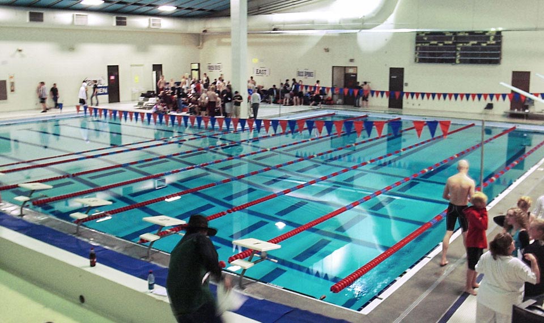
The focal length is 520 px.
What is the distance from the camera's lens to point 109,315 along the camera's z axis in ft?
15.3

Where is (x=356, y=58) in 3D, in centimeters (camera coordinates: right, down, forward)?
(385, -471, 2353)

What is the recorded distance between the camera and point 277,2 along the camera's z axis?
79.6 ft

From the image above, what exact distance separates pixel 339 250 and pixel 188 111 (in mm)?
14404

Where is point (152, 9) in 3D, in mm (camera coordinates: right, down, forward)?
(-5572, -7107, 24156)

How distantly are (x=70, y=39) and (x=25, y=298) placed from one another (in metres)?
20.2

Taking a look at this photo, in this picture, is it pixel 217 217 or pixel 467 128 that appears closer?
pixel 217 217

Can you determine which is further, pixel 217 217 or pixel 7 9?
pixel 7 9

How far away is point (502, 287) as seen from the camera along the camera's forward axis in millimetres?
3857

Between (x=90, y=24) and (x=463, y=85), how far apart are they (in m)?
16.0

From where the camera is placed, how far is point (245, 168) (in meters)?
11.6

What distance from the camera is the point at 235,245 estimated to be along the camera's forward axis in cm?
715

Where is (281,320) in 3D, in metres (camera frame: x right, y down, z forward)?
(0.08, 1.38, 4.49)

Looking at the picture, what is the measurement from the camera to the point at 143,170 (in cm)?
1142

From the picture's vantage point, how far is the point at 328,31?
2289cm

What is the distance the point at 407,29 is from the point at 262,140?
9239mm

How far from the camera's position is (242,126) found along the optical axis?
1388 cm

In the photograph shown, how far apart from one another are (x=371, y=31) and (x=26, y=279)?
62.4 feet

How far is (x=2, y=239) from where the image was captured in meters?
5.73

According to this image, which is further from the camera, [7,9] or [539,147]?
[7,9]

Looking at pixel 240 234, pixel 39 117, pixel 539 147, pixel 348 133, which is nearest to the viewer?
pixel 240 234

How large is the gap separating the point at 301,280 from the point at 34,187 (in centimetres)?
449

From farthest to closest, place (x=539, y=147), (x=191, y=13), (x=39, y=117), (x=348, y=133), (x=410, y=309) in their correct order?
1. (x=191, y=13)
2. (x=39, y=117)
3. (x=348, y=133)
4. (x=539, y=147)
5. (x=410, y=309)
